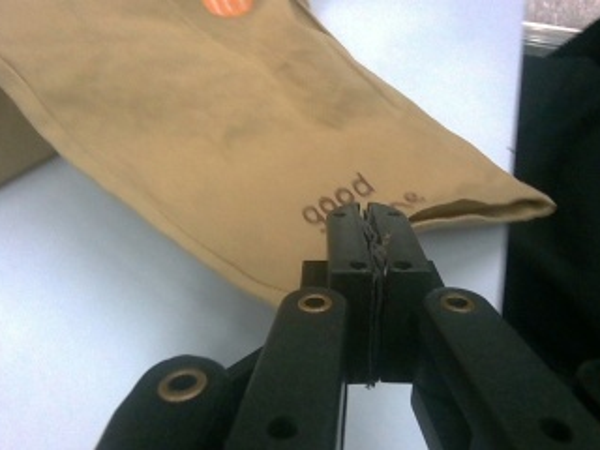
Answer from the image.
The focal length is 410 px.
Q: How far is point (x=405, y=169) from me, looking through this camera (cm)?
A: 17.9 centimeters
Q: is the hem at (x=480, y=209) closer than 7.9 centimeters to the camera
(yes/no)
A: No
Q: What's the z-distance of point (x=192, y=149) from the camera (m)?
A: 0.178 meters
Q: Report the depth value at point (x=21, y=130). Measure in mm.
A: 214 millimeters
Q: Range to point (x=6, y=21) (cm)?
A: 18.6 centimeters
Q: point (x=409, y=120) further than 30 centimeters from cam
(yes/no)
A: No
